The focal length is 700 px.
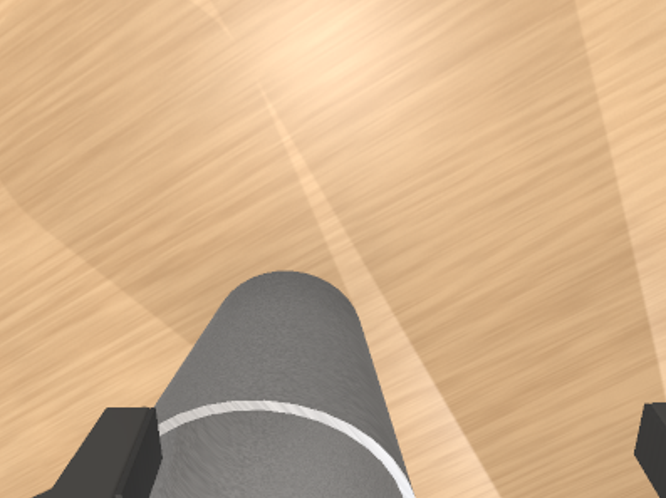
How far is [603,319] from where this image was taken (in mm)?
281

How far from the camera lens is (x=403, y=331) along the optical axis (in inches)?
11.18

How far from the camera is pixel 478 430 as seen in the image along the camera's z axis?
30.3cm

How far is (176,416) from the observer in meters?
0.176

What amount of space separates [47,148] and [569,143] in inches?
7.40

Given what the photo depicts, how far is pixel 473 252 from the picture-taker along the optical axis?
0.885 feet

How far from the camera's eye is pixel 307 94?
24.7 centimetres

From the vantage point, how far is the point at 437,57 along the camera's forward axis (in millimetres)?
241

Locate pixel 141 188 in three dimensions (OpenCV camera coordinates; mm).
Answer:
(-71, -22, 261)

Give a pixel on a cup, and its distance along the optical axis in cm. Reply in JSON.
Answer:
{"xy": [272, 480], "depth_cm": 25.6}

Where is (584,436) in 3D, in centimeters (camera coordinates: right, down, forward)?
(11.0, 8.2, 30.4)

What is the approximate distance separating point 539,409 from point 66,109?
0.223m

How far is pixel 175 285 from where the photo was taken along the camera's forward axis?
10.91 inches
